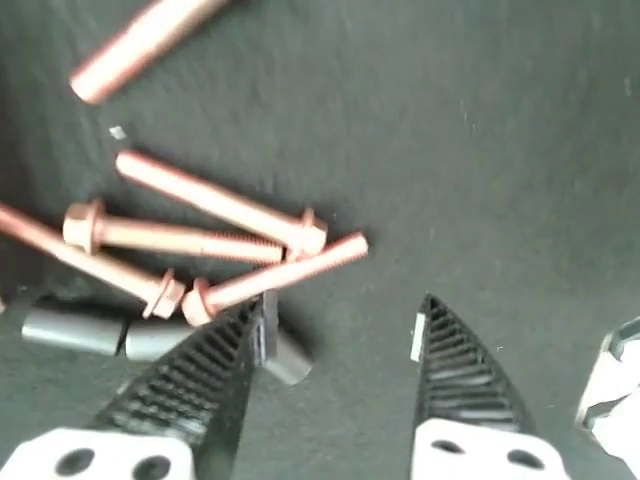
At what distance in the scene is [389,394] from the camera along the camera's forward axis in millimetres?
219

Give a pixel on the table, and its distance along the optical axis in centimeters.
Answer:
(520, 150), 16.1 centimeters

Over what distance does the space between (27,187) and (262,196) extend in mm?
81

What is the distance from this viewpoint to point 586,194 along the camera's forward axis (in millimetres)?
171

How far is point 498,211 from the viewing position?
17.3 cm

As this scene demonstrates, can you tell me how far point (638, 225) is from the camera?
0.586 feet

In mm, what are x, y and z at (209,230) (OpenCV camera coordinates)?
(-38, -2, 172)

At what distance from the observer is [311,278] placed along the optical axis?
184 mm

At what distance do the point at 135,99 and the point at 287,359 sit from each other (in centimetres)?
12.3

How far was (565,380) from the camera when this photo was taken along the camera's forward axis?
0.219 m

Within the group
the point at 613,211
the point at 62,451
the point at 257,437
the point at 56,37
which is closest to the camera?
the point at 62,451

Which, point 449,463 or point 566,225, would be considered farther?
point 566,225

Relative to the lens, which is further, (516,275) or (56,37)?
(516,275)

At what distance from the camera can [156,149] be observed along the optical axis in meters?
0.155

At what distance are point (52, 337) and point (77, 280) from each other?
2.9 cm

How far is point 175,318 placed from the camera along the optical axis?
0.193 meters

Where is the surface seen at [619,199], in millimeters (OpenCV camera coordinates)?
(117, -13, 173)

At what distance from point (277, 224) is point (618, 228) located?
13.4 cm
